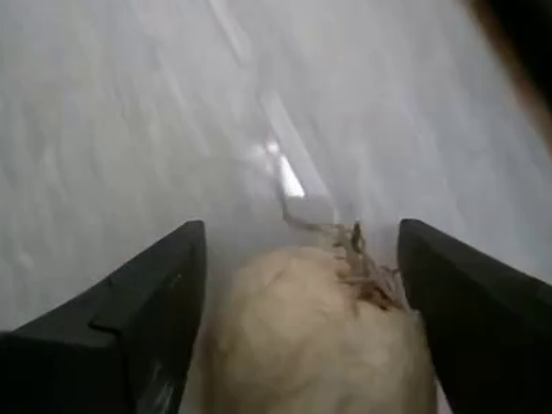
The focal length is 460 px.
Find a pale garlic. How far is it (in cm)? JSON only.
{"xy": [308, 337], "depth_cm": 8.7}
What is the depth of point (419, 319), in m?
0.093
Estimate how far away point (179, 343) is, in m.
0.084
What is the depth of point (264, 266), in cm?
10.0
